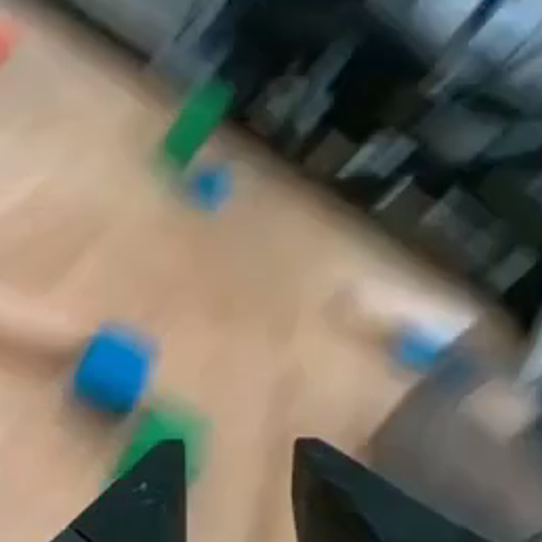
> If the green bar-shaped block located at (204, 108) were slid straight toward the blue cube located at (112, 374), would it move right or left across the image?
Left.
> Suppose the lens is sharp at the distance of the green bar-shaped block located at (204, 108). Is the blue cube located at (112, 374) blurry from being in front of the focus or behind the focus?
In front of the focus.
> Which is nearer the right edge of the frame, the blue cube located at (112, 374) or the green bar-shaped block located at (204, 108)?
The green bar-shaped block.
